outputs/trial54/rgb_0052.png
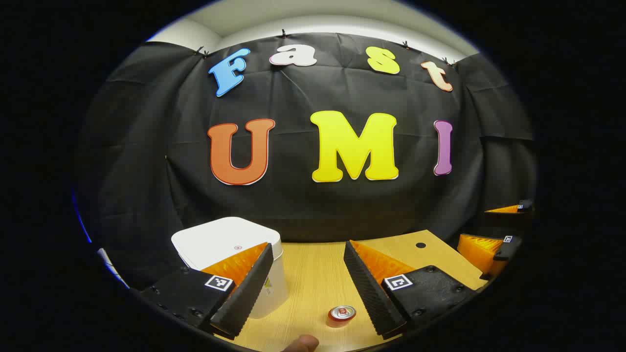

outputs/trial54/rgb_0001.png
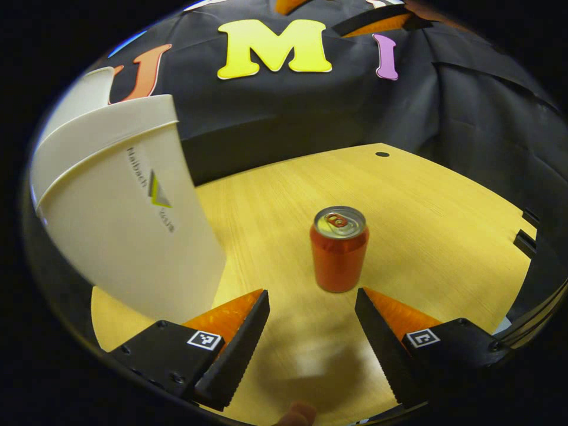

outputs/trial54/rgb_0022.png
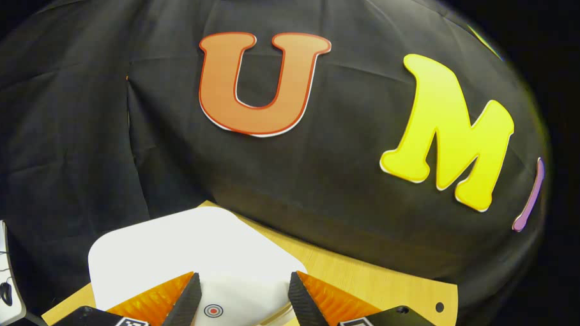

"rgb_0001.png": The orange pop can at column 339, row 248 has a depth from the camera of 6.4 inches.
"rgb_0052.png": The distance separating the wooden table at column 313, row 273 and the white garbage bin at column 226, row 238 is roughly 14.2 inches.
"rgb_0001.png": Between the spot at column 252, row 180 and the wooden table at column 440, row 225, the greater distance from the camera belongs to the spot at column 252, row 180.
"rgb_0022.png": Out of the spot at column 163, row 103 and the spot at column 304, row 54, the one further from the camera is the spot at column 163, row 103.
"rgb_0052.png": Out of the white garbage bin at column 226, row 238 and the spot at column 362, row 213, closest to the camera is the white garbage bin at column 226, row 238.
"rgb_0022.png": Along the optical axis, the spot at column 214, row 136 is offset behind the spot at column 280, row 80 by 2.9 inches.
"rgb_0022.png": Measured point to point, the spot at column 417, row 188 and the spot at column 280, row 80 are 14.8 inches apart.
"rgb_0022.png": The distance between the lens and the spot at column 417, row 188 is 14.6 inches.
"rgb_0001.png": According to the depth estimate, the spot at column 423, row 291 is 7.1 inches from the camera.
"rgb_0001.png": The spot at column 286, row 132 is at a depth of 21.5 inches.
